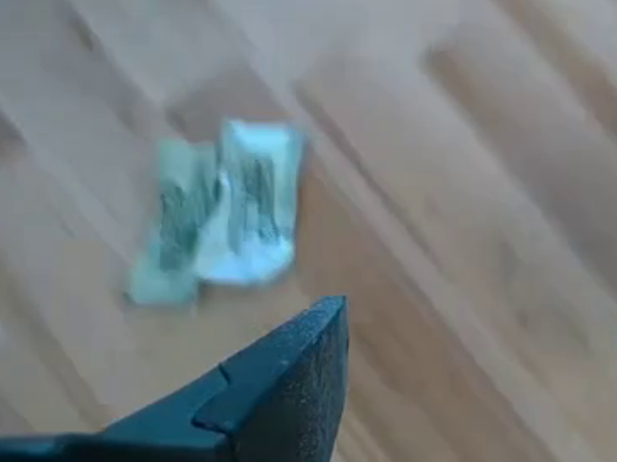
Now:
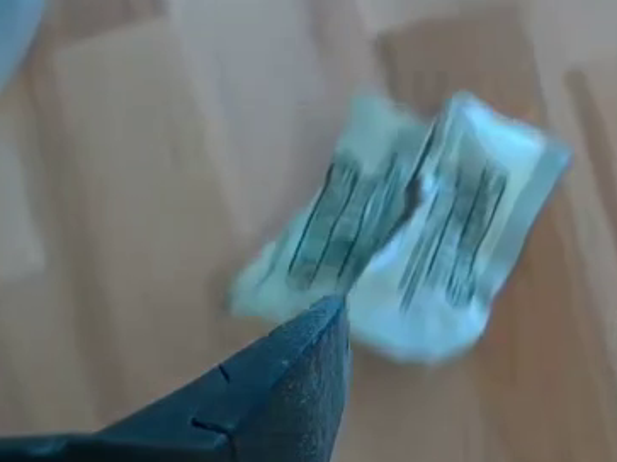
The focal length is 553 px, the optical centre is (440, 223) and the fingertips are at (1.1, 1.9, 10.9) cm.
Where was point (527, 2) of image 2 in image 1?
[249, 51]
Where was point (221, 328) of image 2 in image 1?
[134, 318]
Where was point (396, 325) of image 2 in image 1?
[234, 266]
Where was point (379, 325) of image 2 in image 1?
[223, 269]
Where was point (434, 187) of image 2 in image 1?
[229, 181]
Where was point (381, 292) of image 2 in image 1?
[219, 253]
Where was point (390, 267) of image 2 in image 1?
[218, 235]
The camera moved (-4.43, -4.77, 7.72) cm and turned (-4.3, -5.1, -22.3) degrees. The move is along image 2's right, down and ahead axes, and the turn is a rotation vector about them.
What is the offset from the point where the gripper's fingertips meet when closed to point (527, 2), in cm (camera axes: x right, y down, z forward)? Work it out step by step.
Same point in image 1: (249, 51)
Lens distortion: small
Corrected for the turn = (249, 51) rotated by (4.3, 5.1, 22.3) degrees = (384, -42)
Disparity in x = 384 − 527 = -143 px
Pixels from centre = 384 − 440 = -56 px
Depth = (focal length × move right − pixels from centre × move ahead) / disparity = (553 × (-4.43) − (-56) × 7.72) / (-143) = (-2449.79 − (-432.32)) / (-143) = -2017.47 / (-143) = 14.1 cm
Right of the camera = (x − centre x) × depth / focal length = (527 − 440) × 14.1 / 553 = 2.2 cm
Down from the camera = (y − centre y) × depth / focal length = (2 − 223) × 14.1 / 553 = -5.6 cm
From the fingertips = (right, down, depth) − fingertips = (2.2, -5.6, 14.1) − (1.1, 1.9, 10.9) = (1.1, -7.5, 3.2) cm
If I closed now, would that point be between the fingertips? no
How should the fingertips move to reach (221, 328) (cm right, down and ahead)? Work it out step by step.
Same point in image 1: (134, 318)
Lens distortion: small
Corrected for the turn = (134, 318) rotated by (4.3, 5.1, 22.3) degrees = (190, 166)
Disparity in y = 166 − 328 = -162 px
Pixels from centre = 166 − 223 = -57 px
Depth = (focal length × move down − pixels from centre × move ahead) / disparity = (553 × (-4.77) − (-57) × 7.72) / (-162) = (-2637.81 − (-440.04)) / (-162) = -2197.77 / (-162) = 13.6 cm
Right of the camera = (x − centre x) × depth / focal length = (221 − 440) × 13.6 / 553 = -5.4 cm
Down from the camera = (y − centre y) × depth / focal length = (328 − 223) × 13.6 / 553 = 2.6 cm
From the fingertips = (right, down, depth) − fingertips = (-5.4, 2.6, 13.6) − (1.1, 1.9, 10.9) = (-6.5, 0.7, 2.7) cm
If I closed now, would that point be between the fingertips? no
